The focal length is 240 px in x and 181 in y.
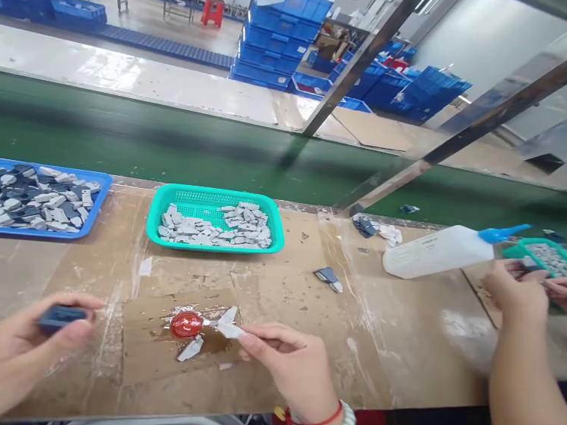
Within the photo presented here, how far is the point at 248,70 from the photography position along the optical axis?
1748mm

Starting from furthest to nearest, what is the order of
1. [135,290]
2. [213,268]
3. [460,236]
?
[460,236] → [213,268] → [135,290]

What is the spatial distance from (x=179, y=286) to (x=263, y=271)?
143 mm

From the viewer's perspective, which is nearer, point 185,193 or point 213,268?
point 213,268

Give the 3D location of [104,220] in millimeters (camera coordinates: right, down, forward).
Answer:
(-290, 17, 337)

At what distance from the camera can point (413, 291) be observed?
1.744 ft

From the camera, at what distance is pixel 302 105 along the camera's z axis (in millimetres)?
1090

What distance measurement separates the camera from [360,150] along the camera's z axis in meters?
0.935

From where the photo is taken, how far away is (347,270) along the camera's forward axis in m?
0.491

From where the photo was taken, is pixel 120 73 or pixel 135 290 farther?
pixel 120 73

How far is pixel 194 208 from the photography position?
1.380 feet

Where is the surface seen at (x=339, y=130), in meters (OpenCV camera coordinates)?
(0.194, -0.404, 1.005)

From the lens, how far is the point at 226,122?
724mm

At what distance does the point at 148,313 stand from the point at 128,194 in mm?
269

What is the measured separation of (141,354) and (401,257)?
468 millimetres

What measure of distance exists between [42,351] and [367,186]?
1.798 ft

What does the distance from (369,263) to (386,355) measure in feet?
0.659

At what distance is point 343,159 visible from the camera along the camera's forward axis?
2.772 ft

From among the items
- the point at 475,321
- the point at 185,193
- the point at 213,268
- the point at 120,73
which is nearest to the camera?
the point at 213,268

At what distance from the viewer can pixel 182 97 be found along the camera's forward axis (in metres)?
0.716

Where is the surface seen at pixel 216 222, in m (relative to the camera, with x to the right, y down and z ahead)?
(-0.123, 0.025, 0.426)

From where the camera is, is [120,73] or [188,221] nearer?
[188,221]

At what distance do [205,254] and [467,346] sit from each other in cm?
49.8
